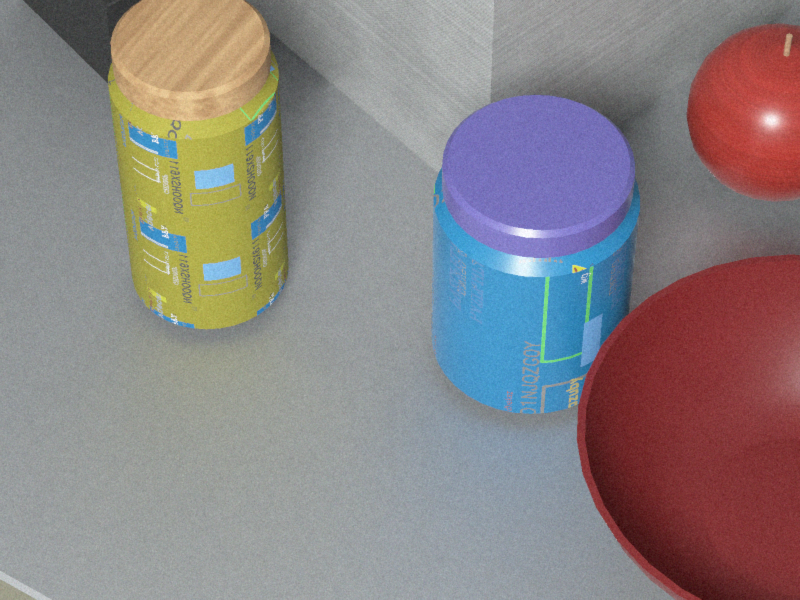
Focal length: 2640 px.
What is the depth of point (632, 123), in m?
1.117
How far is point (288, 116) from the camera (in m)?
1.120
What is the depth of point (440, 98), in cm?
106.3
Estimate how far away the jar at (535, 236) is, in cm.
102.9
